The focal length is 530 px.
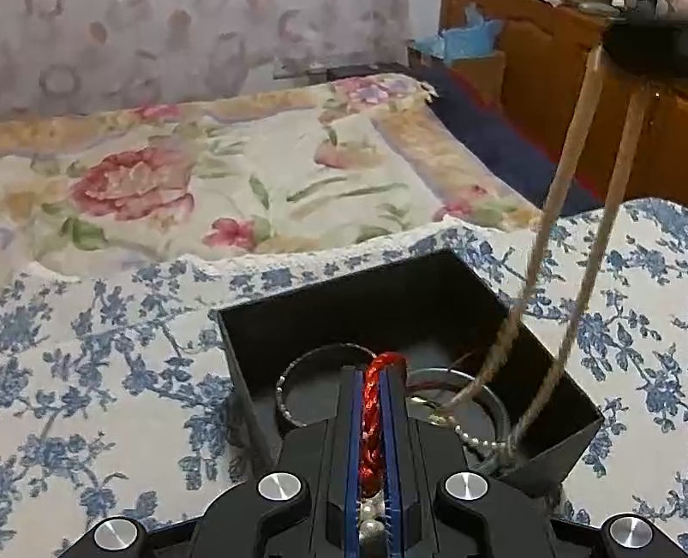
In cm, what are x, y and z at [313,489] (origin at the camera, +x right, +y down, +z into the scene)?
(-0.5, 3.6, 8.4)

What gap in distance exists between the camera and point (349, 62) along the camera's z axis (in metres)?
2.057

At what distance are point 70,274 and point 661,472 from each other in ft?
2.634

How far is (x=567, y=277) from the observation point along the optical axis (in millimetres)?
352

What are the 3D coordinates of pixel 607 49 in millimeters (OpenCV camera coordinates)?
(68, -59, 115)

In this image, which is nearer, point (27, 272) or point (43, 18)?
point (27, 272)

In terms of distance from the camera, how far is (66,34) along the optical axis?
1569mm

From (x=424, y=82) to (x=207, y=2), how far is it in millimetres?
943

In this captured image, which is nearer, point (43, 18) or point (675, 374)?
point (675, 374)

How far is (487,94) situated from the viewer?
1.812m

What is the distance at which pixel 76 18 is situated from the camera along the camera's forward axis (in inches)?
61.04

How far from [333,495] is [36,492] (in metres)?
0.217

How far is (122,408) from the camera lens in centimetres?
26.2

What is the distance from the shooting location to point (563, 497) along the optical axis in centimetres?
22.6

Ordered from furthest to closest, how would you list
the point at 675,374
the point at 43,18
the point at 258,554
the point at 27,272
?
the point at 43,18 > the point at 27,272 > the point at 675,374 > the point at 258,554

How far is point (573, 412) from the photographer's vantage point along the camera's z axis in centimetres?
21.1

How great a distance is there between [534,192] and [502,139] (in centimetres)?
23.5

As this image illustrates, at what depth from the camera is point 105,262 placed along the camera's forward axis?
786mm

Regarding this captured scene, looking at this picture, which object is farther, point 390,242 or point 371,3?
point 371,3

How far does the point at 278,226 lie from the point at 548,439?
700 mm

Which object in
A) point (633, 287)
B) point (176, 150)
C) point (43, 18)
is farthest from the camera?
point (43, 18)

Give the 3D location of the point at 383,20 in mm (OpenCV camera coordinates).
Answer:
(154, -1062, 1979)

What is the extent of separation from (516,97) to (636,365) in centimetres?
173.5
